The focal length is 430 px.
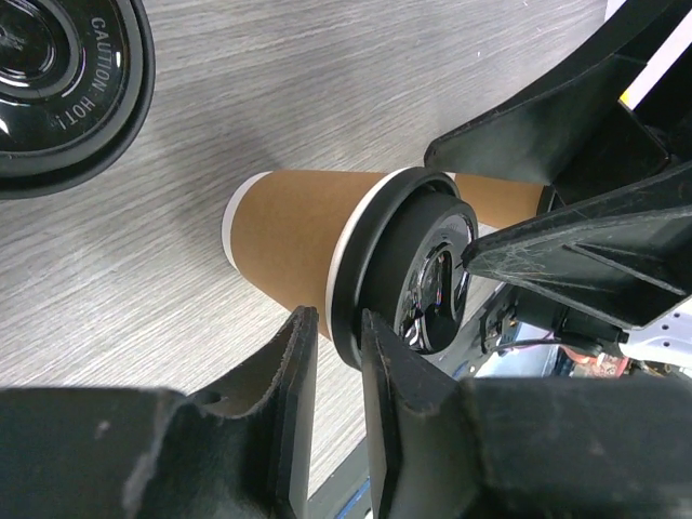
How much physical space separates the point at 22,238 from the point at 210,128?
0.290 feet

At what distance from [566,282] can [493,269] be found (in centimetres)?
3.4

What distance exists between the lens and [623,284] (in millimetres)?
171

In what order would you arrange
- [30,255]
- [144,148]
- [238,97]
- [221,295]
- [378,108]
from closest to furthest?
1. [30,255]
2. [144,148]
3. [238,97]
4. [221,295]
5. [378,108]

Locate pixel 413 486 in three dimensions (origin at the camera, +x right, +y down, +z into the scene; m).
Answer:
(0.009, 0.029, 0.055)

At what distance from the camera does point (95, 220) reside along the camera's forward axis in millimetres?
171

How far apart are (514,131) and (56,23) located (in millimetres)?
169

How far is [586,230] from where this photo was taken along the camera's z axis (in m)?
0.145

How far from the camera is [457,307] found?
19.3cm

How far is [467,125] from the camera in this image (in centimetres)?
18.7

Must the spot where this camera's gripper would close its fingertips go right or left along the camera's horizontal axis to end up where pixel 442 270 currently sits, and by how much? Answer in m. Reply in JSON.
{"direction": "right", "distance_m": 0.044}

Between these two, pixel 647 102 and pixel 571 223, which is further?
pixel 647 102

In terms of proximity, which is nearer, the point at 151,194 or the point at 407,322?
the point at 407,322

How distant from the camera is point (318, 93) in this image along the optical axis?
241 mm

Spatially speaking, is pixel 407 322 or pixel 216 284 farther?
pixel 216 284

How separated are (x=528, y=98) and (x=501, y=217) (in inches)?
6.80

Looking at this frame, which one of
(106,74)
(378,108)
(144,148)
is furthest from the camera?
(378,108)

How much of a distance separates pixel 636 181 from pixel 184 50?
0.201 metres

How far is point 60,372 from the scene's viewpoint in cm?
17.6

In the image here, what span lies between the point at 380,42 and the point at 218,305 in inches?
7.43

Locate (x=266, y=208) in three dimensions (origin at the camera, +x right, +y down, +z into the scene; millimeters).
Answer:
(-36, -24, 188)

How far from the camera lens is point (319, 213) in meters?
0.164

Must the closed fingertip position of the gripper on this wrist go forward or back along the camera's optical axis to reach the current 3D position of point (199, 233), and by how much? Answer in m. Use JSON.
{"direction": "forward", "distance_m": 0.059}

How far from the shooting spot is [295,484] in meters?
0.074

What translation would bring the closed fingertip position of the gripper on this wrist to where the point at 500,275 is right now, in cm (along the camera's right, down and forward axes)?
(6.1, -1.3, 1.1)

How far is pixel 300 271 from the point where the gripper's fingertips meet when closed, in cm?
2.6

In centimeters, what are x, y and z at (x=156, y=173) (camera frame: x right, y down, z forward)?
(-8.3, -3.9, 18.4)
